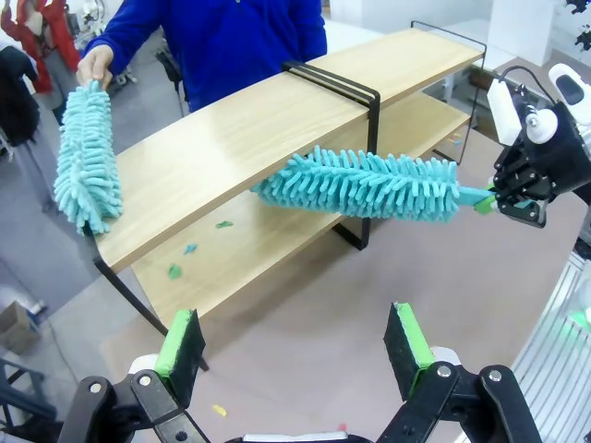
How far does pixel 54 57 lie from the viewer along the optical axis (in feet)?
5.396

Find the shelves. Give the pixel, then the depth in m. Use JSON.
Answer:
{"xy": [277, 125], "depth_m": 0.441}

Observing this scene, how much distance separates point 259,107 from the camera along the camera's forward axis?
0.478m

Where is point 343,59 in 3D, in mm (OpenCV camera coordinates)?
(91, -311, 567)

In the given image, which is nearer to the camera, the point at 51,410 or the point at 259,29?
the point at 259,29

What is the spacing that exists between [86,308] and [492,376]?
2.006 meters

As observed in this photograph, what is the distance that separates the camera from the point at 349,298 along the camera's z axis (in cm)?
64.0

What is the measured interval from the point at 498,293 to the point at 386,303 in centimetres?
24.8

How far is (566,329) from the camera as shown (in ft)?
2.109

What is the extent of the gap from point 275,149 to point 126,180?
20.2 cm

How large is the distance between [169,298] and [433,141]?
1.989 feet

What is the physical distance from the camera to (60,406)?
3.996 feet

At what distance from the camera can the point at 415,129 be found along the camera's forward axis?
0.701m

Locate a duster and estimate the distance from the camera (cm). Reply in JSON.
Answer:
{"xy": [370, 185], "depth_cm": 39.1}

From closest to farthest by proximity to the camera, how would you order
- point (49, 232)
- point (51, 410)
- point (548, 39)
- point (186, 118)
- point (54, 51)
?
point (186, 118)
point (51, 410)
point (548, 39)
point (54, 51)
point (49, 232)

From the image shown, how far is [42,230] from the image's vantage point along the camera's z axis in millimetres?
2048

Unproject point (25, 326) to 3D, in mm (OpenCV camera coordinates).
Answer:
(-1505, 557, 1373)

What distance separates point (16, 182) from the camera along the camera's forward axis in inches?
100.07
